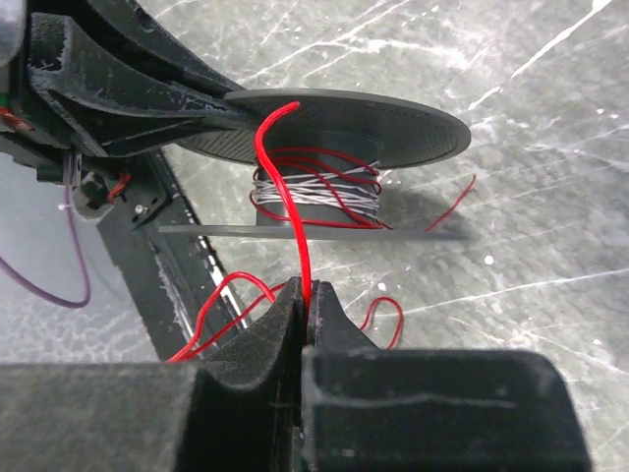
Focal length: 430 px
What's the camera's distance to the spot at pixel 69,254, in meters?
0.562 m
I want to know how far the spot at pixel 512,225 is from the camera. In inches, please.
13.6 in
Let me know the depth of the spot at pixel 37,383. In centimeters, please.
3.4 cm
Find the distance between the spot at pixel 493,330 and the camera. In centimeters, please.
34.4 cm
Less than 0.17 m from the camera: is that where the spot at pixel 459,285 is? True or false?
false
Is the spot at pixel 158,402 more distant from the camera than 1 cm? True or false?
true
